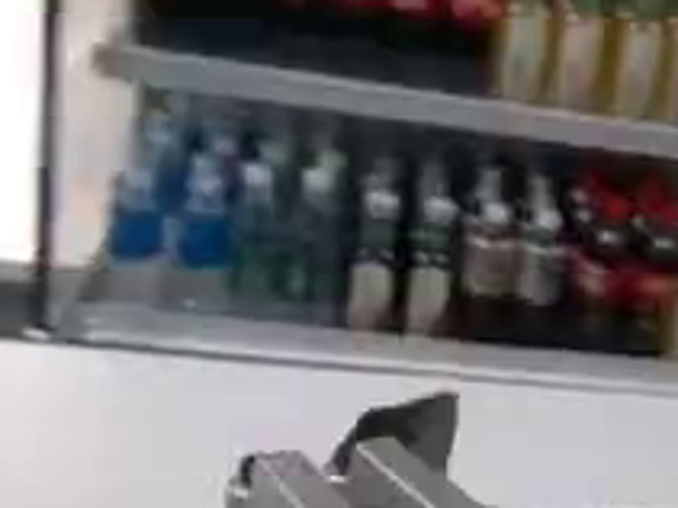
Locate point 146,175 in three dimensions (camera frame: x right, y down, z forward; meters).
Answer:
(-0.224, -0.099, 1.390)

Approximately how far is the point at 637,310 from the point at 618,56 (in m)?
0.343

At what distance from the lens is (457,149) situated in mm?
1529

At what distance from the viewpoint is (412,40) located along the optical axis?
130.4cm

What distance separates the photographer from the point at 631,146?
128.3 centimetres

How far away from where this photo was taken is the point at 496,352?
1.385m

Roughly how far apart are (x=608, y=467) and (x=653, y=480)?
2.3 cm

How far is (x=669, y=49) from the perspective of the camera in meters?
1.263

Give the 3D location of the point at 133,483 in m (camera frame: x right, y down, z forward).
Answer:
(-0.081, 0.096, 0.494)

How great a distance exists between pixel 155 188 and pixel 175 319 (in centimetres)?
16.3

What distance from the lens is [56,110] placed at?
1.238 metres

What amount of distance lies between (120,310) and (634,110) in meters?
0.678

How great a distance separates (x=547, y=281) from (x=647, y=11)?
0.370 meters

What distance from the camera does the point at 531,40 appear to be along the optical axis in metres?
1.267

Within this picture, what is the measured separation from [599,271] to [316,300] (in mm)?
363

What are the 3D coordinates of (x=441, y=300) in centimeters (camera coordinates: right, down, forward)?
(13.5, 6.0, 138.8)

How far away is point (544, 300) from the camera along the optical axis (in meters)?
1.379

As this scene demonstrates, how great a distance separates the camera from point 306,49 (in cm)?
131.4
